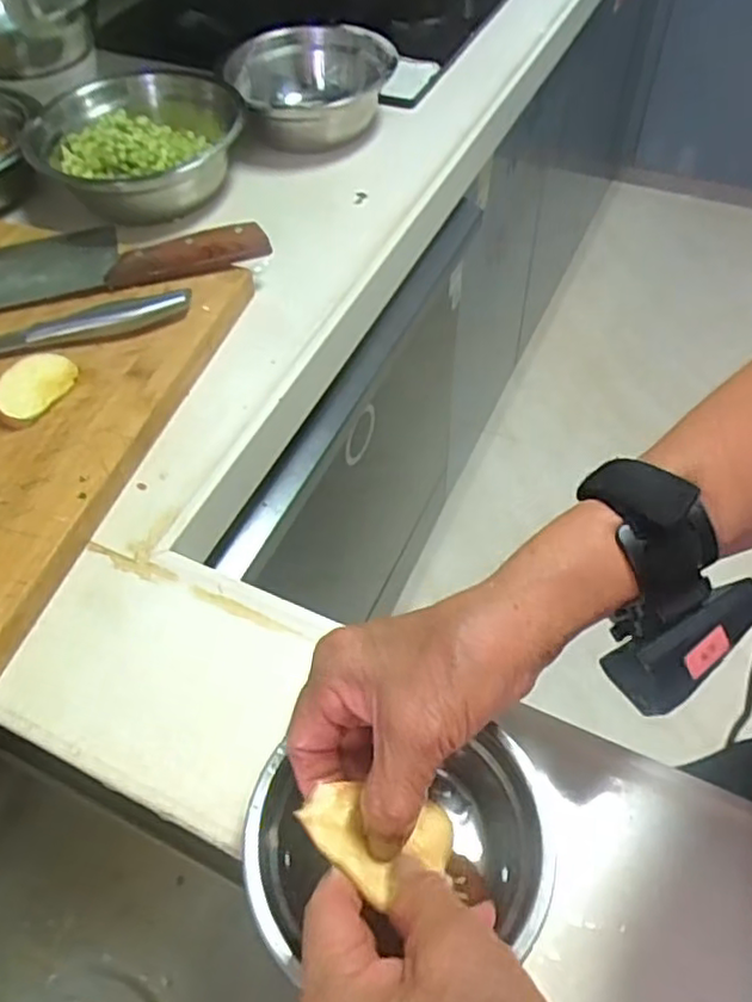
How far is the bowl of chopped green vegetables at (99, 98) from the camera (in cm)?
67.7
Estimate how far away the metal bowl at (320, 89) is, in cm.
74.3
